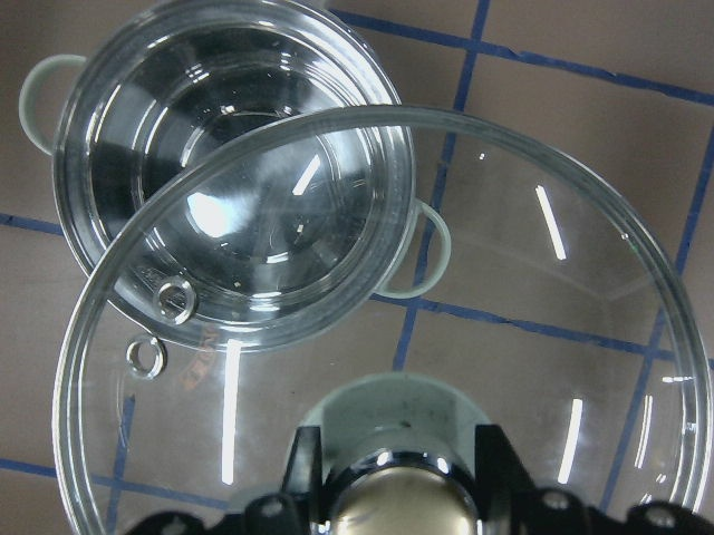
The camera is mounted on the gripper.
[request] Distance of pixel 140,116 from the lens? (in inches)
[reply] Pixel 140,116 sits about 14.9 inches away.
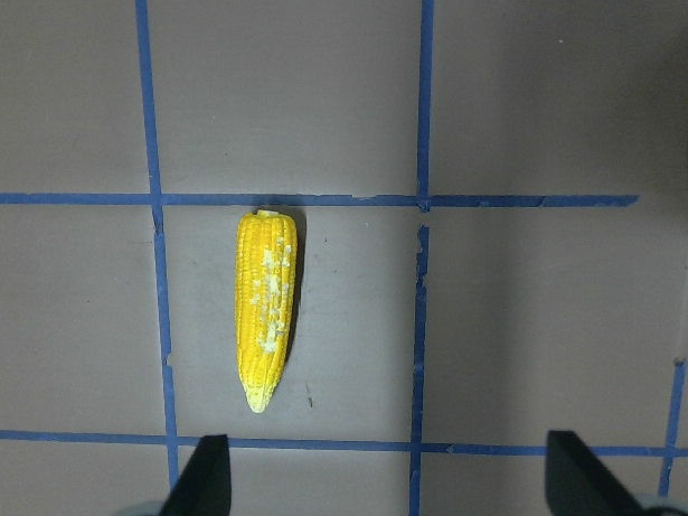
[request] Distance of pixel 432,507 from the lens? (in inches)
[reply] Pixel 432,507 sits about 20.4 inches away.
